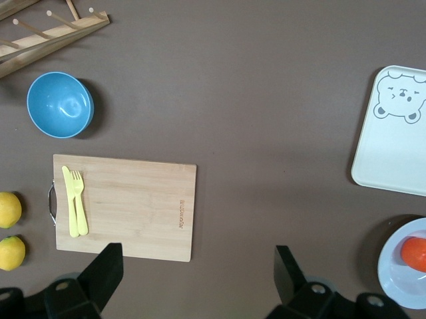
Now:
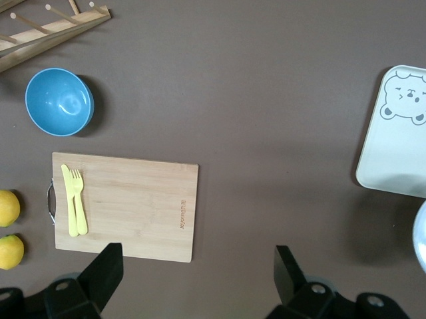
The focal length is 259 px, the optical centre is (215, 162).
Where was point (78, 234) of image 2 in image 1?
[79, 234]
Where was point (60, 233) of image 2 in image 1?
[61, 234]
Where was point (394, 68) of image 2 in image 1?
[386, 68]
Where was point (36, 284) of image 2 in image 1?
[37, 285]
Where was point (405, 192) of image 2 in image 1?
[402, 190]
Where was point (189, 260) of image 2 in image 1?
[188, 260]
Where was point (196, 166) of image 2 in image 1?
[194, 166]
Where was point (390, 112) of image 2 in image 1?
[383, 111]
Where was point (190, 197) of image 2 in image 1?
[189, 197]
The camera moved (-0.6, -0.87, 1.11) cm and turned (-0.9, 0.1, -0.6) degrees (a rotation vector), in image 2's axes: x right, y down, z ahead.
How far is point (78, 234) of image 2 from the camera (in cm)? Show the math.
In image 1: (79, 234)
Lens distortion: small
With the camera's turn undone = (79, 234) rotated by (0.9, -0.1, 0.6) degrees = (78, 228)
Disparity in y = 228 - 234 = -6 px, too small to triangulate
Estimated depth ≈ 60.4 cm
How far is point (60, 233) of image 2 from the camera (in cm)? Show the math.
In image 1: (61, 234)
Lens distortion: small
With the camera's turn undone = (61, 234) rotated by (0.9, -0.1, 0.6) degrees = (60, 228)
Disparity in y = 228 - 233 = -5 px, too small to triangulate
Estimated depth ≈ 61.2 cm
